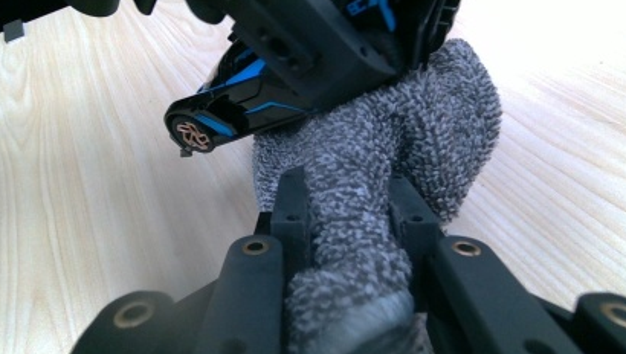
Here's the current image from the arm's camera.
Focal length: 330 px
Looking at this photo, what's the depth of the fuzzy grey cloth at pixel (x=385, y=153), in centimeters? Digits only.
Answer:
8.9
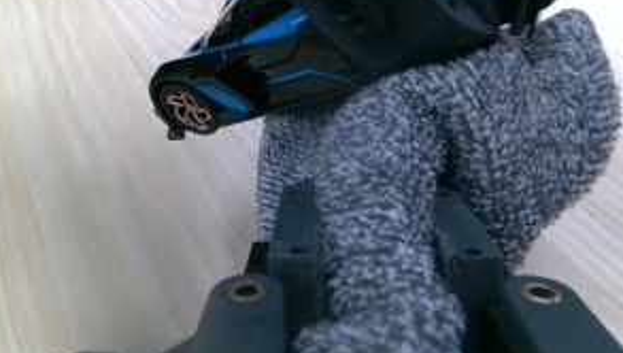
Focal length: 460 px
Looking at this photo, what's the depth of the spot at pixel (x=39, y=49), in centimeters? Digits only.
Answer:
34.4
